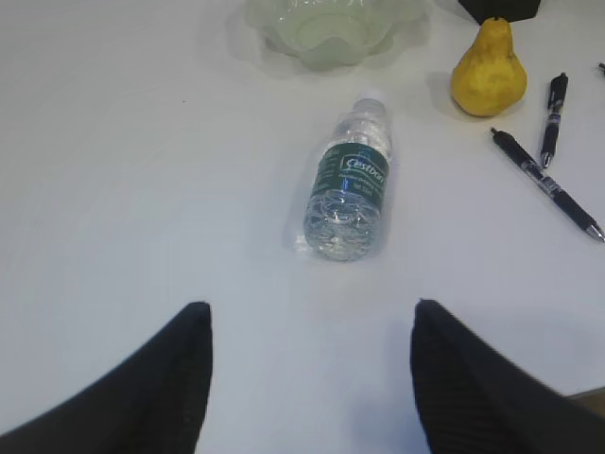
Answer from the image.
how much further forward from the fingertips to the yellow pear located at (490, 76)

35.6 centimeters.

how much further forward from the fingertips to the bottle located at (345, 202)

23.1 centimeters.

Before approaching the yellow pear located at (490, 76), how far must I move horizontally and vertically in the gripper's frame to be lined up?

17.1 centimeters right; 3.4 centimeters up.

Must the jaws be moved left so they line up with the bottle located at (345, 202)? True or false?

False.

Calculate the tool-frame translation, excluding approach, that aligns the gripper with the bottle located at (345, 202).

2.9 centimeters right; 4.8 centimeters down.

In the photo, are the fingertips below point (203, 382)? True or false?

False.

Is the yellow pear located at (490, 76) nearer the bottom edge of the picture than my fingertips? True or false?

False.

